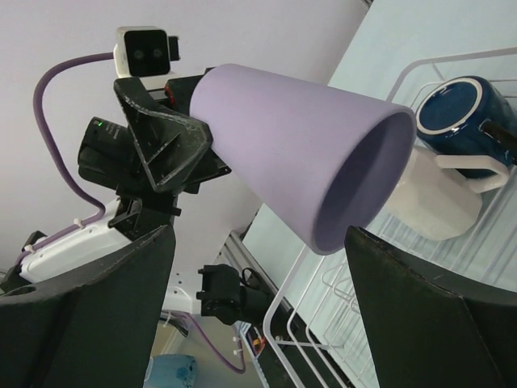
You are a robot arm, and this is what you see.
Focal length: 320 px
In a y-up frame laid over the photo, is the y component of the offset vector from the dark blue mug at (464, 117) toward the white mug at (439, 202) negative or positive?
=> negative
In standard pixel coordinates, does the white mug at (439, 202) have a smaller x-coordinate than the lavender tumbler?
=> no
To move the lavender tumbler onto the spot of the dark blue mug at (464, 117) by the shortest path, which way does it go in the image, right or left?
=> right
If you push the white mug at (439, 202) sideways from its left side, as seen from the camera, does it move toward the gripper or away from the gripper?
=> away from the gripper
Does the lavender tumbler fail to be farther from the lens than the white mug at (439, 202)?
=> yes
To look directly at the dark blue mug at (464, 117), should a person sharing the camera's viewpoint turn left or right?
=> right
